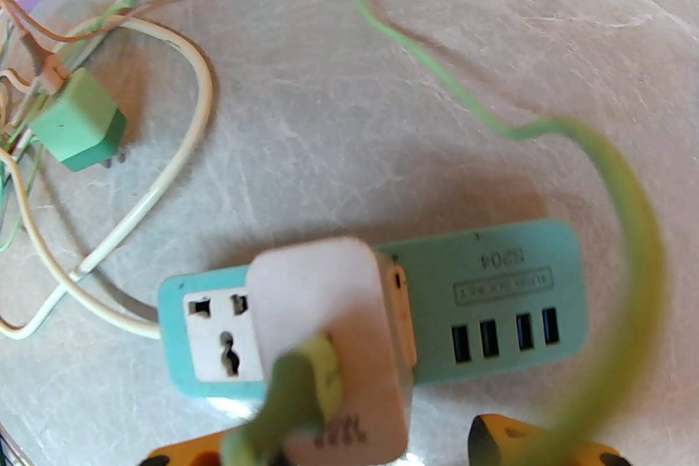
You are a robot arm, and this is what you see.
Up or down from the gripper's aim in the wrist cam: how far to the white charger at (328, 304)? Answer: In the tool frame, the up-or-down offset from the tool line to the white charger at (328, 304) is 3.8 cm up.
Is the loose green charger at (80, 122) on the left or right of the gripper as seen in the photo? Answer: To grasp the loose green charger at (80, 122), the jaws have to slide left.
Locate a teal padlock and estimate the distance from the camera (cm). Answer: I can't answer that: there isn't a teal padlock in the photo.
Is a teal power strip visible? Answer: Yes.
